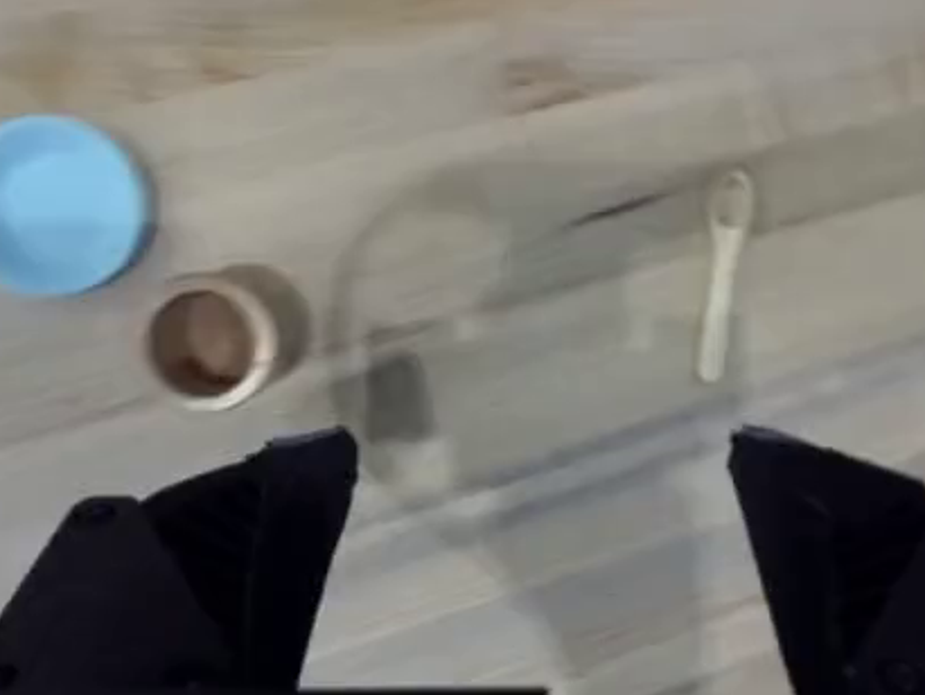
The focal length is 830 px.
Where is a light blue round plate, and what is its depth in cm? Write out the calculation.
Position in the image: (53, 190)
Endpoints: (51, 116), (51, 294)
Apparent size = 294 - 116 = 178 px
Physical size ≈ 7.9 cm
Depth = focal length × physical size / apparent size = 830 × 7.9 / 178 = 36.8 cm
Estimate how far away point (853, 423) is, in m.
0.459
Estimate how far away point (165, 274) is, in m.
0.390
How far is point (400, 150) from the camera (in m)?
0.402
